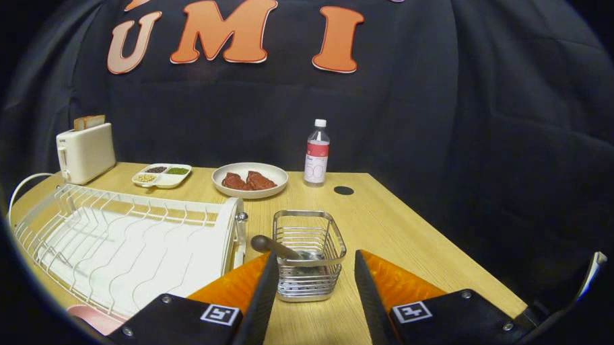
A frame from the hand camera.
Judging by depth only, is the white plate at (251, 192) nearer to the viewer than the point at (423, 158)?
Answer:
Yes.
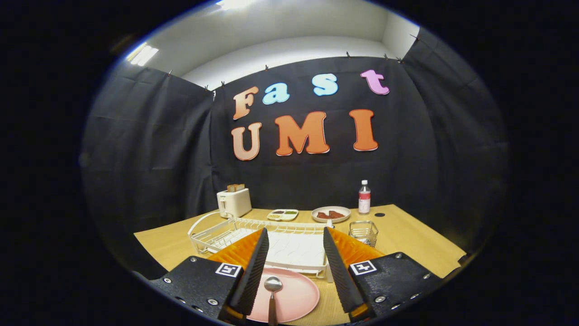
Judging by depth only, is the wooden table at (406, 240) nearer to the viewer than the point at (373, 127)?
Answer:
Yes.
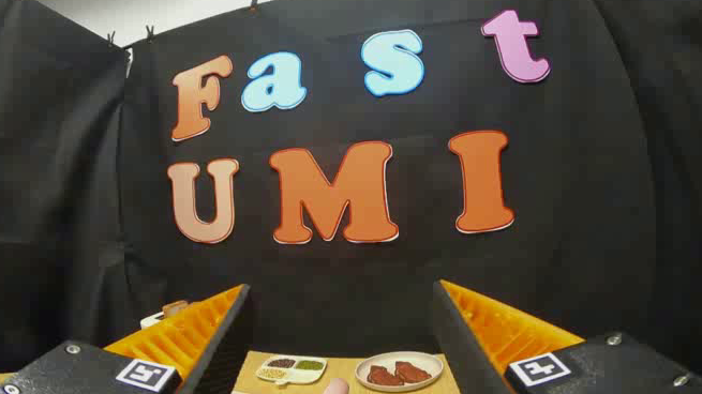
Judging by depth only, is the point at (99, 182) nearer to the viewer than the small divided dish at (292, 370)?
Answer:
No.
